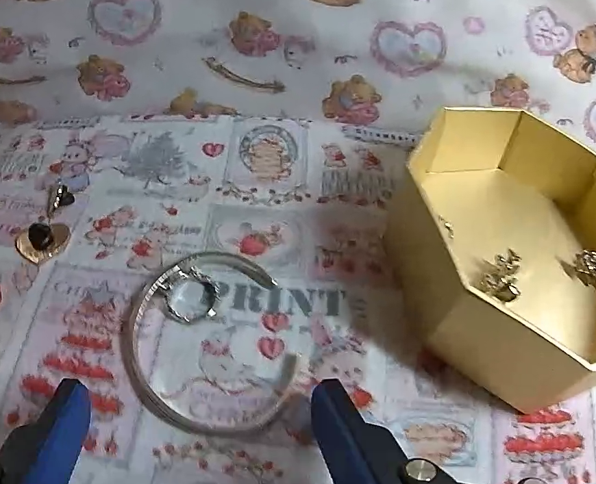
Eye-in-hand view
Between the spot at (173, 304) and the spot at (53, 120), the more distant from the lens is the spot at (53, 120).
Between the spot at (94, 406) and the spot at (20, 7), the more distant from the lens is the spot at (20, 7).
Between the spot at (170, 401) and the spot at (44, 480), the more distant from the lens is the spot at (170, 401).
In this image, the depth of the spot at (350, 33) is roughly 17.5 cm.
